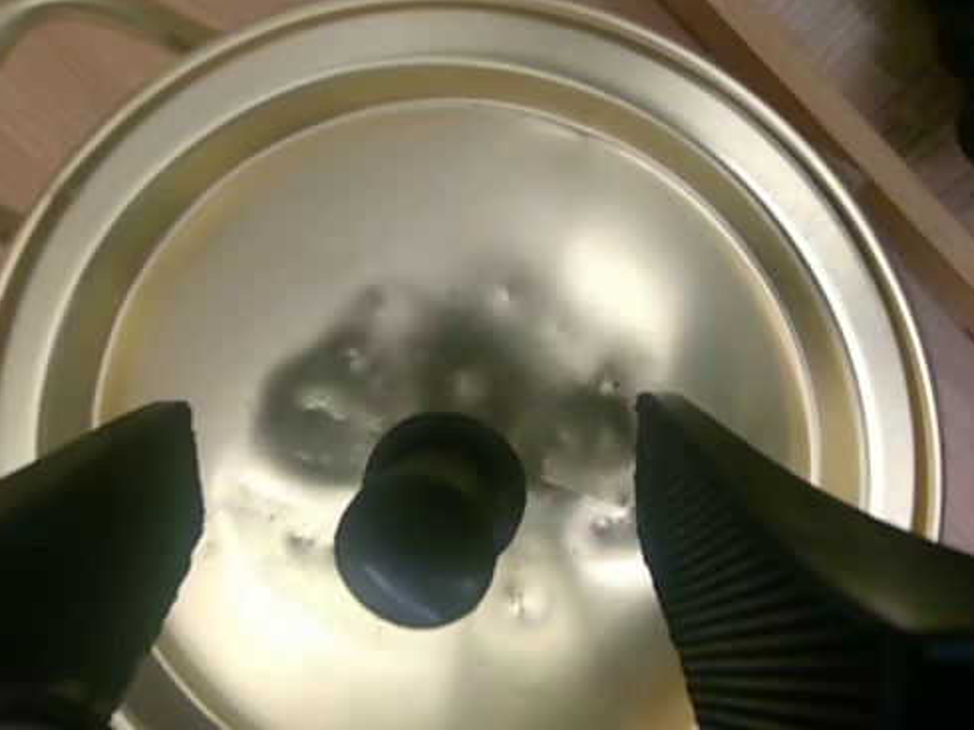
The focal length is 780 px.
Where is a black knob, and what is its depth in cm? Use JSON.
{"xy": [434, 516], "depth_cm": 10.8}
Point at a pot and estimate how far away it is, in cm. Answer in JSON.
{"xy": [652, 283], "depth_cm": 13.4}
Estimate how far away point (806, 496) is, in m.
0.08
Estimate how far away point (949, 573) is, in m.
0.06
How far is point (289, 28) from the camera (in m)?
0.13
